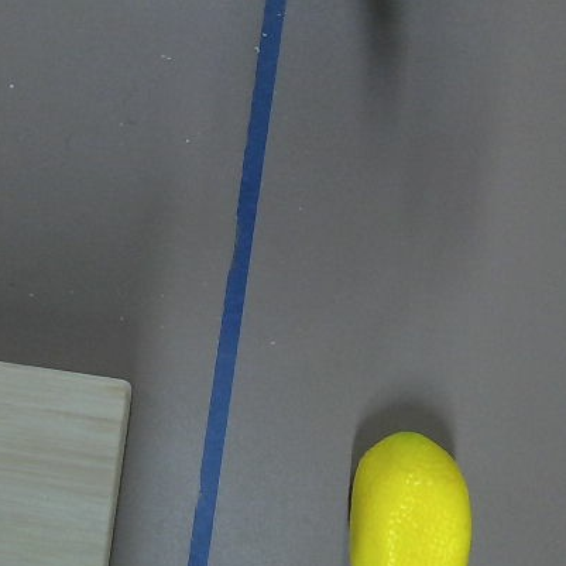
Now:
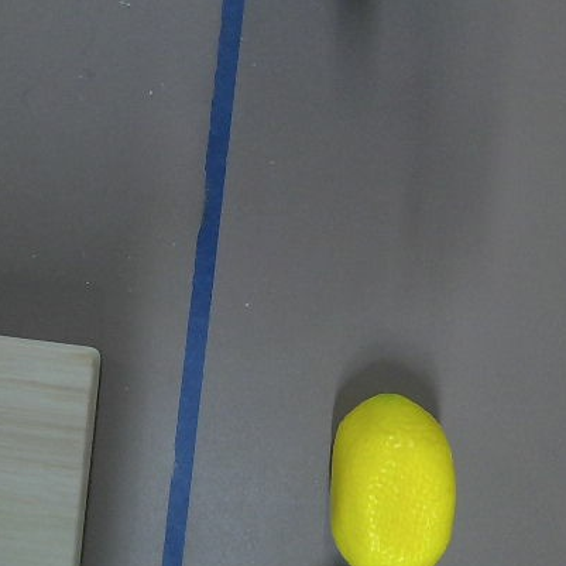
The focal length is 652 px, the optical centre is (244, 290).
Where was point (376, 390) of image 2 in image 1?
[396, 427]
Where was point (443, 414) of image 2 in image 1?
[458, 446]
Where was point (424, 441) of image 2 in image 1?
[442, 479]
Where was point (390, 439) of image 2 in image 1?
[410, 476]
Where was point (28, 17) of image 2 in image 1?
[74, 68]
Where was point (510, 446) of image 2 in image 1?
[522, 484]
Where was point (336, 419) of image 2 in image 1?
[356, 454]
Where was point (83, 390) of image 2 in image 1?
[116, 421]
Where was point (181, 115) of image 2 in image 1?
[215, 162]
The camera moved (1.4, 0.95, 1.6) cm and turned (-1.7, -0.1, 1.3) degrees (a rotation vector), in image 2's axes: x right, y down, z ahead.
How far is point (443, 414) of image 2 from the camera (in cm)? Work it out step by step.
Match in image 1: (458, 446)
Lens distortion: small
With the camera's turn undone = (458, 446) rotated by (1.7, 0.1, -1.3) degrees = (461, 421)
Shift in x = 461 - 443 = 18 px
Pixels from centre = 461 - 244 = 217 px
Depth = (focal length * move right - pixels from centre * move ahead) / shift = (652 * 1.4 - 217 * 1.6) / 18 = (912.8 - 347.2) / 18 = 565.6 / 18 = 31.4 cm
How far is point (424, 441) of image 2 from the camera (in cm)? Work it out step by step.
Match in image 1: (442, 479)
Lens distortion: small
With the camera's turn undone = (442, 479) rotated by (1.7, 0.1, -1.3) degrees = (446, 454)
Shift in x = 446 - 424 = 22 px
Pixels from centre = 446 - 244 = 202 px
Depth = (focal length * move right - pixels from centre * move ahead) / shift = (652 * 1.4 - 202 * 1.6) / 22 = (912.8 - 323.2) / 22 = 589.6 / 22 = 26.8 cm
